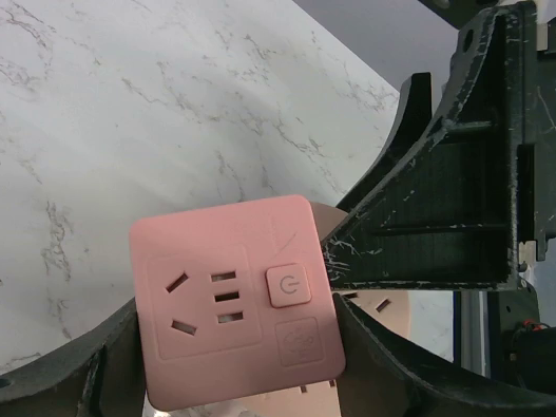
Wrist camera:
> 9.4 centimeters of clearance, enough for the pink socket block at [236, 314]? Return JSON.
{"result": true}
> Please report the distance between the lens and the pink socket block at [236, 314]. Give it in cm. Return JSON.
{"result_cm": 12.2}
